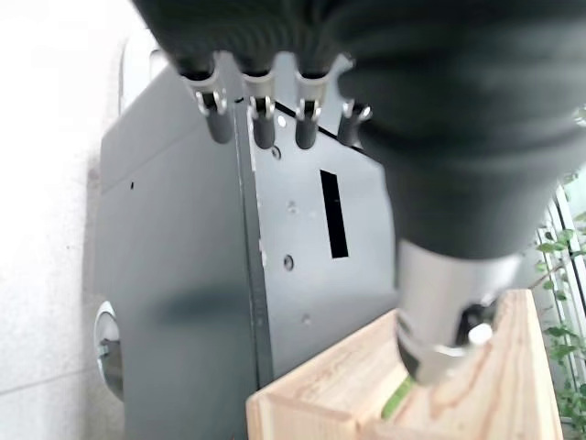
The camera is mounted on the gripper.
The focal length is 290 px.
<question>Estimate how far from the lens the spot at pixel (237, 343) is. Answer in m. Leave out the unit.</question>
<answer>0.216</answer>
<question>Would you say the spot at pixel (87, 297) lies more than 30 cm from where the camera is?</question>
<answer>Yes</answer>
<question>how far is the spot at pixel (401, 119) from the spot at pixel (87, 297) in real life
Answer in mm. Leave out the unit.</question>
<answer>583</answer>
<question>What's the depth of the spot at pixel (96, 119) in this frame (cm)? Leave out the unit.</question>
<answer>55.8</answer>
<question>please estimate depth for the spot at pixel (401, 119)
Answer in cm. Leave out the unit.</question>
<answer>5.4</answer>
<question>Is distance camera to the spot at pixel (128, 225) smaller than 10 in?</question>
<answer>No</answer>
